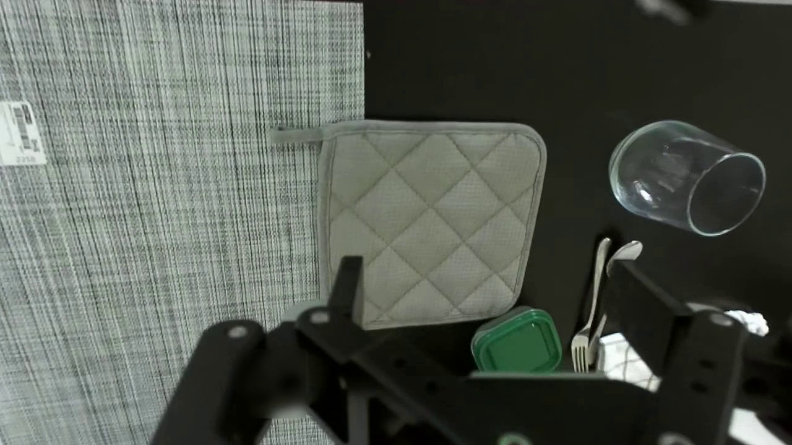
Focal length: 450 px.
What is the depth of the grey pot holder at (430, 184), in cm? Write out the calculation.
Real size ≈ 20.6 cm
Edges: (318, 229), (537, 210)
Apparent size = √((537 − 318)² + (229 − 210)²) = 220 px
Depth = focal length × real size ÷ apparent size = 450 × 20.6 ÷ 220 = 42.1 cm
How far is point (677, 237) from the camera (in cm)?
49.9
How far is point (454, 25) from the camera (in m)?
0.356
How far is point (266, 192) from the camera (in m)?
0.377
